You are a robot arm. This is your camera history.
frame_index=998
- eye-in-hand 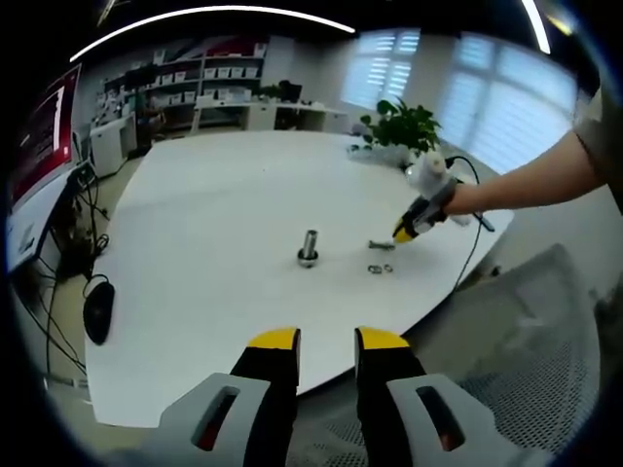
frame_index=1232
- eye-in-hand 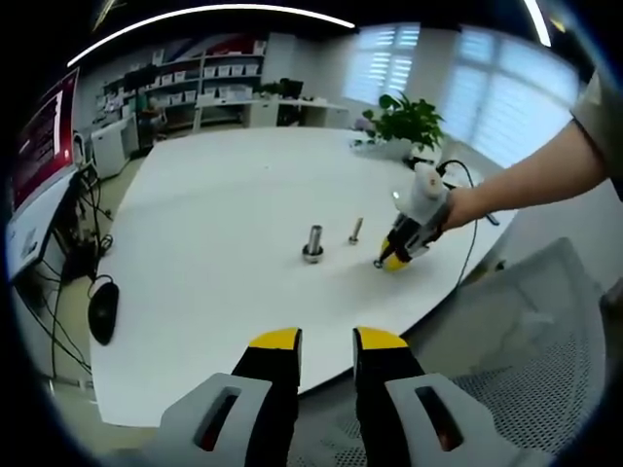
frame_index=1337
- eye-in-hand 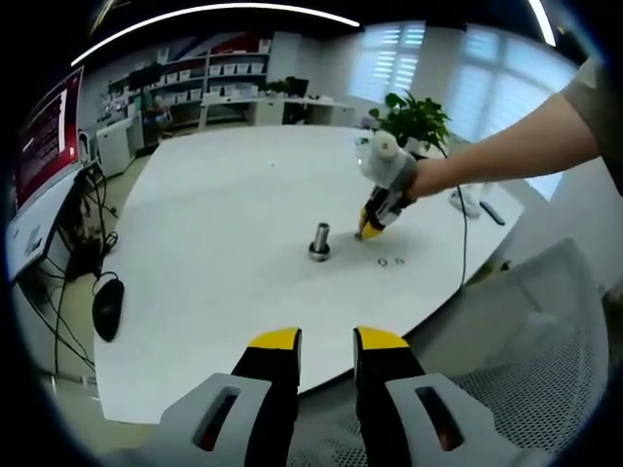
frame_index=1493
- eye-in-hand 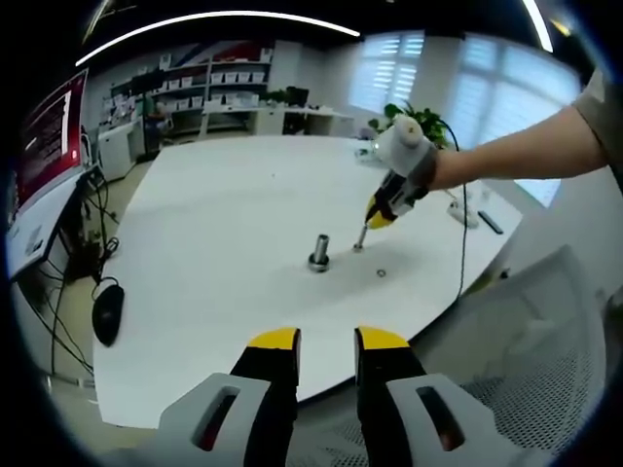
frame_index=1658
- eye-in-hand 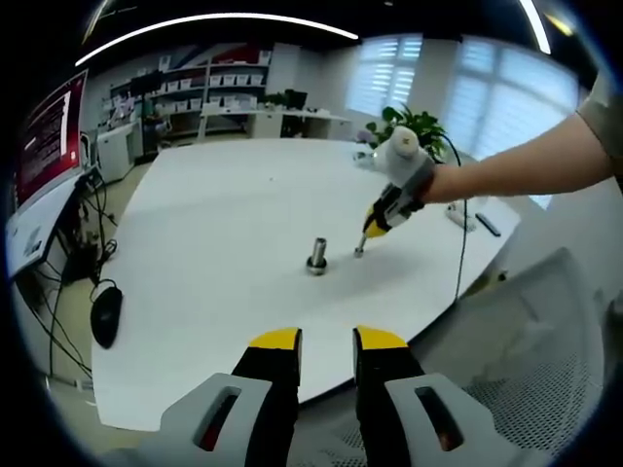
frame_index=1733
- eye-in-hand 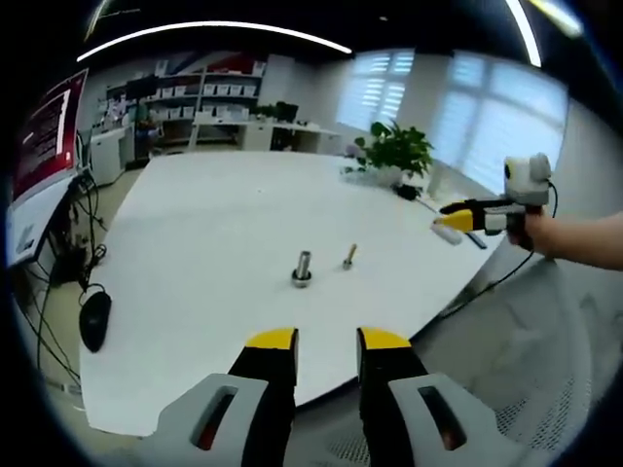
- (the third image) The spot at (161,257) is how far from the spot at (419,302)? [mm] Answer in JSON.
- {"answer_mm": 472}
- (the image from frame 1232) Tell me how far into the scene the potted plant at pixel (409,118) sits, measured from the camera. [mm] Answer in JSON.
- {"answer_mm": 795}
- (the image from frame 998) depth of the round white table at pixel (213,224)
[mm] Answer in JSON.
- {"answer_mm": 384}
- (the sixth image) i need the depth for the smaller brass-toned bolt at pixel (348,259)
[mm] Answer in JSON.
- {"answer_mm": 422}
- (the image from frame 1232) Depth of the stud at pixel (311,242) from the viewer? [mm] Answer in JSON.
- {"answer_mm": 335}
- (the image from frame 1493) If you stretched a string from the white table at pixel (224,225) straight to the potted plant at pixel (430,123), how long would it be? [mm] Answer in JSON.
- {"answer_mm": 987}
